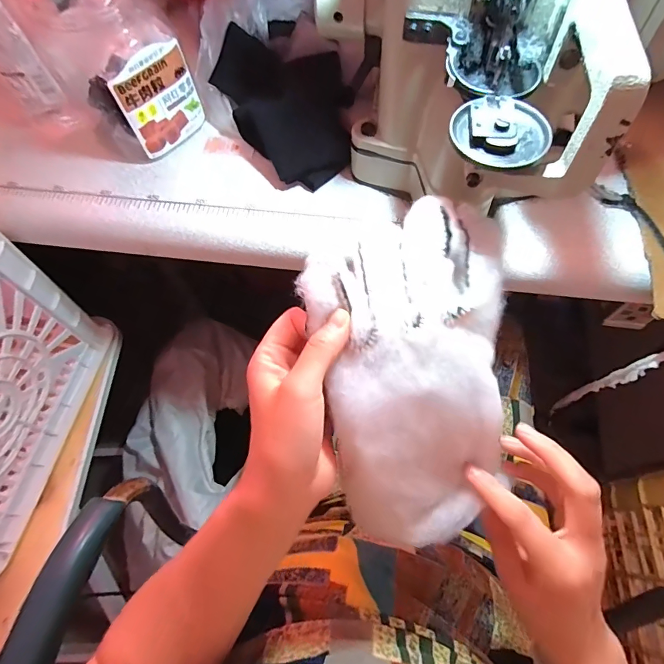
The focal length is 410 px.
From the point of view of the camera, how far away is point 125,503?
0.394 meters

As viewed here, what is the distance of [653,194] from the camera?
378 millimetres

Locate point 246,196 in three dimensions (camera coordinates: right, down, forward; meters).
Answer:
(-0.084, -0.136, 0.413)

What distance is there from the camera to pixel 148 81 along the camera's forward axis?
1.261ft

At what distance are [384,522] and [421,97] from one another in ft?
1.050

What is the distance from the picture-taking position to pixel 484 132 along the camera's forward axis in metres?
0.235

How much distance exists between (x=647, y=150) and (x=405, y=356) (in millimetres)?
369

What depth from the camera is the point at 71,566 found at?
338mm

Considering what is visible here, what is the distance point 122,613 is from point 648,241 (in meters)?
0.523

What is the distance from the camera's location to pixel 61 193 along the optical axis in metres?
0.429

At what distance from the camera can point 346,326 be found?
0.793 ft

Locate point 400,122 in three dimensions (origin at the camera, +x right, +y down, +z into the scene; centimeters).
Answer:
(6.0, -18.0, 34.9)

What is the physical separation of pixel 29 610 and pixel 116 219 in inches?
13.23

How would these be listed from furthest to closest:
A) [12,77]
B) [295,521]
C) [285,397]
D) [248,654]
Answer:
1. [12,77]
2. [248,654]
3. [295,521]
4. [285,397]

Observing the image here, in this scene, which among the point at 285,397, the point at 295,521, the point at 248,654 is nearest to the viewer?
the point at 285,397

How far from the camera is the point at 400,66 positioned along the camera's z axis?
310mm

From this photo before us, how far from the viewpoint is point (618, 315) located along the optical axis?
1.672 feet

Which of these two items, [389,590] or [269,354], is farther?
[389,590]

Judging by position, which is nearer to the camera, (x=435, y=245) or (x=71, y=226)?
(x=435, y=245)

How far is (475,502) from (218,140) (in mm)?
434

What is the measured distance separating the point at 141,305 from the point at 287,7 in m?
0.683

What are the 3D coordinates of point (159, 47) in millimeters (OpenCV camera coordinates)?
(-153, -256, 376)

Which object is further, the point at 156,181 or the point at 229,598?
the point at 156,181
